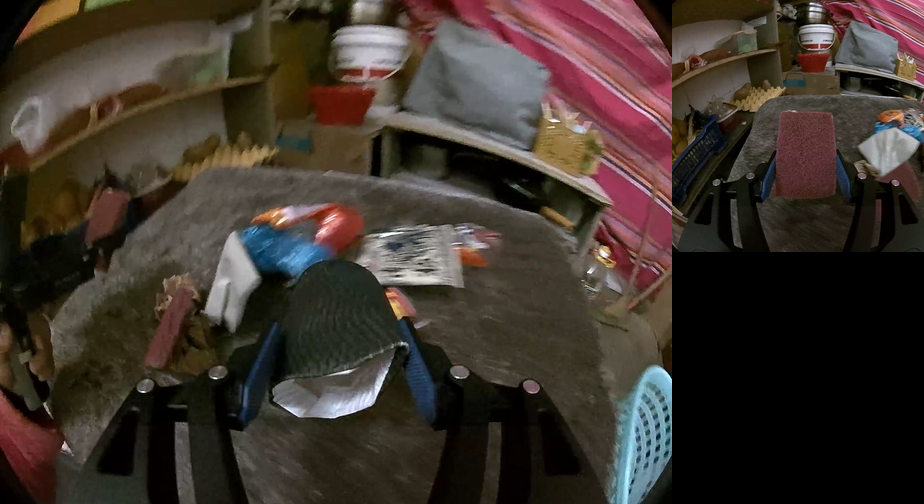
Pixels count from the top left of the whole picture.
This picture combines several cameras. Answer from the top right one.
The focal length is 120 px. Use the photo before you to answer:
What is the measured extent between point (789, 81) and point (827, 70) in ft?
0.897

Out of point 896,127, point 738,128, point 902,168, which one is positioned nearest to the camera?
point 902,168

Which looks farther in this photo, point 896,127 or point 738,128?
point 738,128

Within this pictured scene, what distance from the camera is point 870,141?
0.633ft

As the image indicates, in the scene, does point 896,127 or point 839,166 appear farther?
point 896,127

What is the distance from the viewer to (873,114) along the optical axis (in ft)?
1.038

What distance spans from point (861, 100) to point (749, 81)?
752 millimetres

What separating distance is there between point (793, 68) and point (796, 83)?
0.882ft

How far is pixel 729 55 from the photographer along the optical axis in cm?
36.1

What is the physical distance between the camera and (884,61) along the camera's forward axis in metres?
0.591

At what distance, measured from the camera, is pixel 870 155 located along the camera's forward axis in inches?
7.25

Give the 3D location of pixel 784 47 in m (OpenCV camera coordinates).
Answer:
(-0.101, -0.531, 0.685)

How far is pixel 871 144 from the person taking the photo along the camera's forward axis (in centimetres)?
18.8

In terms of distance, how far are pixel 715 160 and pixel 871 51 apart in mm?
1067

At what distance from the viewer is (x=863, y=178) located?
0.067m

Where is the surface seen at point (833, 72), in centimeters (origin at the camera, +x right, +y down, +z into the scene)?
(22.3, -34.6, 69.4)

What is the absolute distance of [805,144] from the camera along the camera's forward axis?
0.334ft
